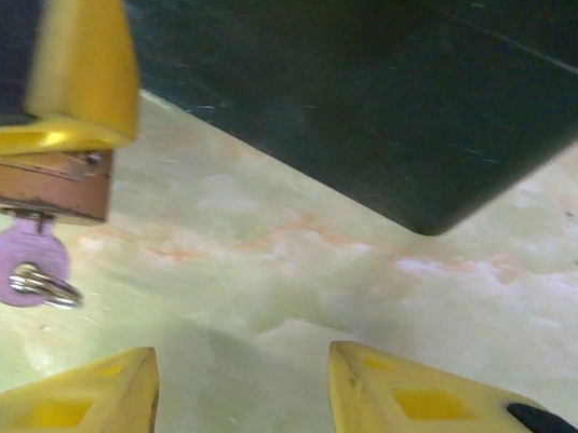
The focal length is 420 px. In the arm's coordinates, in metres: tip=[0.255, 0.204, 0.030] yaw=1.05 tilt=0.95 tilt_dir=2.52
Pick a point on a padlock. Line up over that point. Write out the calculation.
Padlock: pixel (28, 184)
Spot straight below the gripper: (233, 376)
Offset right in the image: about -0.040 m
Offset up in the image: about 0.024 m
Image right, in the arm's axes = (cos(yaw), sin(yaw)) = (cos(1.05), sin(1.05)) = (0.498, 0.867)
Image up, in the arm's axes = (-sin(yaw), cos(yaw)) = (-0.867, 0.498)
Move = offset right * image right + offset up * image up = -0.040 * (0.498, 0.867) + 0.024 * (-0.867, 0.498) = (-0.041, -0.023) m
Target = tip + move = (0.255, 0.204) + (-0.041, -0.023) = (0.214, 0.181) m
Length of the move = sqrt((-0.041)^2 + (-0.023)^2) = 0.047 m
Lined up already (within 0.02 m)? 0.047 >= 0.02, so no
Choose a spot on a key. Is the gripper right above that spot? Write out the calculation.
Key: pixel (25, 266)
Spot straight below the gripper: (233, 376)
Offset right in the image: about -0.043 m
Offset up in the image: about 0.015 m
Image right, in the arm's axes = (cos(yaw), sin(yaw)) = (cos(1.05), sin(1.05)) = (0.498, 0.867)
Image up, in the arm's axes = (-sin(yaw), cos(yaw)) = (-0.867, 0.498)
Move = offset right * image right + offset up * image up = -0.043 * (0.498, 0.867) + 0.015 * (-0.867, 0.498) = (-0.034, -0.030) m
Target = tip + move = (0.255, 0.204) + (-0.034, -0.030) = (0.221, 0.174) m
Length of the move = sqrt((-0.034)^2 + (-0.030)^2) = 0.045 m
Lined up (within 0.02 m)? 0.045 >= 0.02, so no
